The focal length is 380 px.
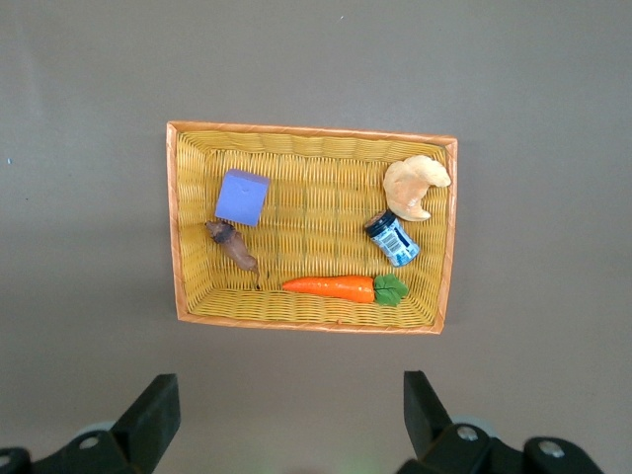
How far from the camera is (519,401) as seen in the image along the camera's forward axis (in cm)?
64.9

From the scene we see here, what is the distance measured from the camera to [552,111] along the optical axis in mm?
569

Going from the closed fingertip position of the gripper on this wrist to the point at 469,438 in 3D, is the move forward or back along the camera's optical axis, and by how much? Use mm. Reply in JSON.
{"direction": "back", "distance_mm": 63}

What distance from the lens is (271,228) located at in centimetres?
59.3

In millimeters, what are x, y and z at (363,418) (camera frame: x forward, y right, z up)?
(652, 78, -308)

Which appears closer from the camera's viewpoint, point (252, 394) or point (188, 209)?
point (188, 209)

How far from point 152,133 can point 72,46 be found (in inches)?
6.47

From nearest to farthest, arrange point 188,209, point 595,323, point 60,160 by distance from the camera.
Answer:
point 188,209
point 60,160
point 595,323

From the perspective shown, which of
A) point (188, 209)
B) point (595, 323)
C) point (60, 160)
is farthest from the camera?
point (595, 323)

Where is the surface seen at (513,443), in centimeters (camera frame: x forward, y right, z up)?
(66.3, 34.1, -36.0)

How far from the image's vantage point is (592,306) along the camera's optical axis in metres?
0.621

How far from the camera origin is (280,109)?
1.862 feet

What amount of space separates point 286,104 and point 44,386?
24.30 inches

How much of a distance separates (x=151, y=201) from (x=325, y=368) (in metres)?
0.388

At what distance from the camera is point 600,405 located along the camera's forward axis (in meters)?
0.651

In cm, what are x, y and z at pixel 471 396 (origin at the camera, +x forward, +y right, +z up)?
(64.7, 26.2, -26.9)

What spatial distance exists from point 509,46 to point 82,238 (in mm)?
711

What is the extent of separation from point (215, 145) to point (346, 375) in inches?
16.63

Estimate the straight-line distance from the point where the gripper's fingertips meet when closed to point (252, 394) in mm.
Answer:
531

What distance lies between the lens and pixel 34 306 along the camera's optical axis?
24.31 inches

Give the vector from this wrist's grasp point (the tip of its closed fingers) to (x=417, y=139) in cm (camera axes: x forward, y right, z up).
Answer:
(35.1, 14.4, 19.3)

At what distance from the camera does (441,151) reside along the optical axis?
527 millimetres

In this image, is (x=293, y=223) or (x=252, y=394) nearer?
(x=293, y=223)

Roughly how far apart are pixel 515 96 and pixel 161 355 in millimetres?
692

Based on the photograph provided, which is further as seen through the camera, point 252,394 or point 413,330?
point 252,394

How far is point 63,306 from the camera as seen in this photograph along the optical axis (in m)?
0.618

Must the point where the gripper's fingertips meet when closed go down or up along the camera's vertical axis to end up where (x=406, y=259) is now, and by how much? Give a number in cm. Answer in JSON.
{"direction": "up", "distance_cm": 2.9}
